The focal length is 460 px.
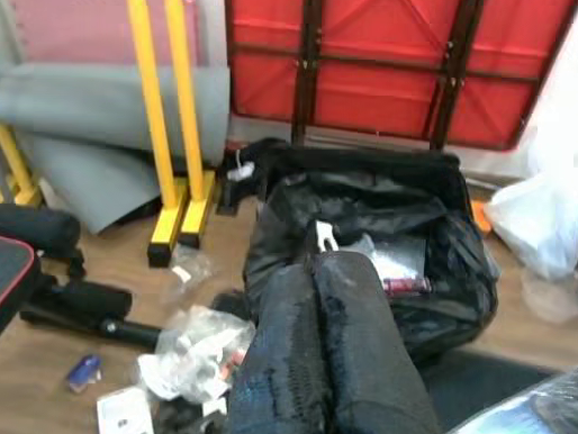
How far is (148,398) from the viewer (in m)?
0.91

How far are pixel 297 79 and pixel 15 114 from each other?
2.303 feet

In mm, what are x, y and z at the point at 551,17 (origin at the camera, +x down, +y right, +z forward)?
(-478, 630, 1063)

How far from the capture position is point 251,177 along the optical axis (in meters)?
1.40

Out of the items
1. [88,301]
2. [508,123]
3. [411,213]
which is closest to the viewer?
[88,301]

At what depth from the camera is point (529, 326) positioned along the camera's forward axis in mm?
1099

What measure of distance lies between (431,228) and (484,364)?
1.058ft

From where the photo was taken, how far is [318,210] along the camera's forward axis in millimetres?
1099

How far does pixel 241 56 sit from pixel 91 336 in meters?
0.82

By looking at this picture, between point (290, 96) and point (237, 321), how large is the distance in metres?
0.66

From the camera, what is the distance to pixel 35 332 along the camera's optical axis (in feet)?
3.41

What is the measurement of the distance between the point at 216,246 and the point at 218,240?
0.087 ft

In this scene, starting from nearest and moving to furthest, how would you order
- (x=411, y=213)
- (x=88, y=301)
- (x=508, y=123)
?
(x=88, y=301), (x=411, y=213), (x=508, y=123)

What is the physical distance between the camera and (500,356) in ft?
3.40

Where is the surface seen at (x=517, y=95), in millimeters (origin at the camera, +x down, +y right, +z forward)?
(-326, 612, 1193)

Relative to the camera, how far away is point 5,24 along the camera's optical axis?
1348 millimetres

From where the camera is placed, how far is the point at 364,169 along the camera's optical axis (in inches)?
42.33

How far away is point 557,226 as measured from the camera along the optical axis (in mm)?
1174

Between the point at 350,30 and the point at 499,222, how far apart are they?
2.166 ft

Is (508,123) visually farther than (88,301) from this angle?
Yes

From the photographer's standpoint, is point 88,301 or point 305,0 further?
point 305,0

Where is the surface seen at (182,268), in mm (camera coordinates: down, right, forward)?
(125, -258, 1129)
